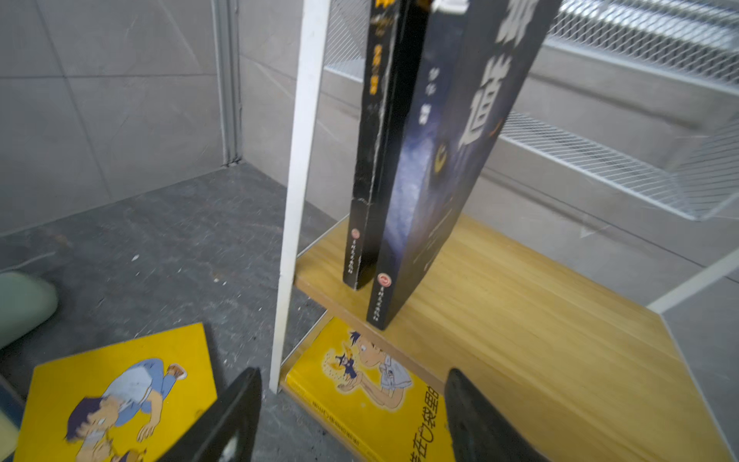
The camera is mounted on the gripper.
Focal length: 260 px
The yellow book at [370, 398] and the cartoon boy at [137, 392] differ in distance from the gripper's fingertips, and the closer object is the yellow book.
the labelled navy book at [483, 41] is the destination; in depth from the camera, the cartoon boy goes closer
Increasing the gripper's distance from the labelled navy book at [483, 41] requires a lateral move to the left.
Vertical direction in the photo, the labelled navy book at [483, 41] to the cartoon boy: down.
